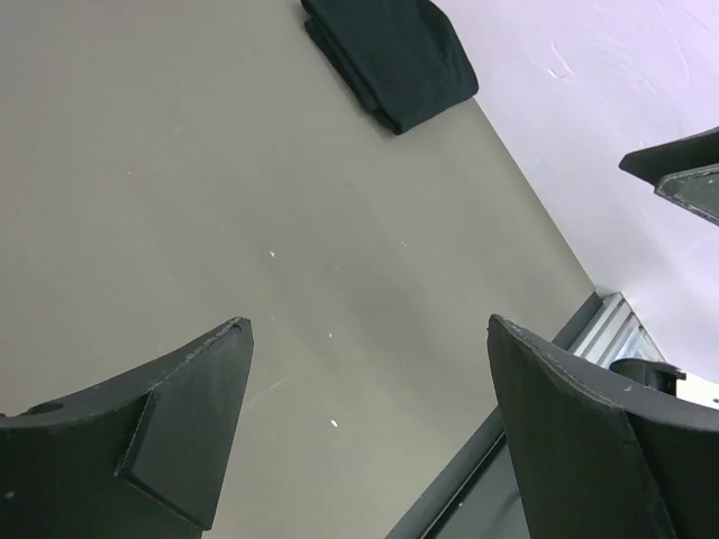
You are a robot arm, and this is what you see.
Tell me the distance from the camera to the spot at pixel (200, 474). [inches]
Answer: ~4.2 inches.
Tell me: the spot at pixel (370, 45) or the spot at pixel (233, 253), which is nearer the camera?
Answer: The spot at pixel (233, 253).
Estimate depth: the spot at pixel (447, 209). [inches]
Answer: ~25.4 inches.
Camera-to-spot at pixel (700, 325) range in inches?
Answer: ~29.2 inches.
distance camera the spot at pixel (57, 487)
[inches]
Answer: ~2.4 inches.
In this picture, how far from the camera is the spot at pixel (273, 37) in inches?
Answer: ~22.9 inches.
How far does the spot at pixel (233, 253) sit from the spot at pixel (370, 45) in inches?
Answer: ~15.2 inches.
